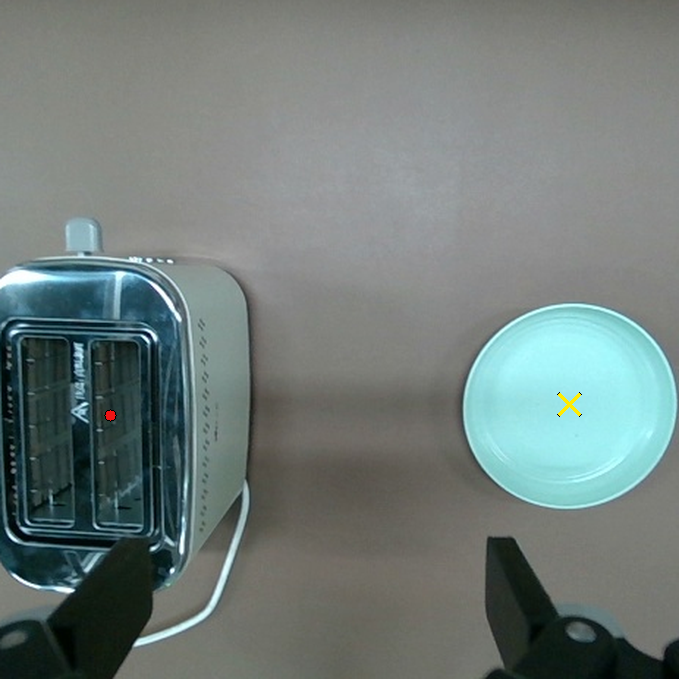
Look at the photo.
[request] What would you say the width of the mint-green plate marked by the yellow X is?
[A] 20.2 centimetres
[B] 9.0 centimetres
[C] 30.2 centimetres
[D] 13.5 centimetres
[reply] A
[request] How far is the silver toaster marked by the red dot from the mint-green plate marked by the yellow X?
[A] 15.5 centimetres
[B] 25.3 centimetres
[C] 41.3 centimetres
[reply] C
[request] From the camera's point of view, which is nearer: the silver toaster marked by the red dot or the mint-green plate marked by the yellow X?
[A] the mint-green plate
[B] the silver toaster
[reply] B
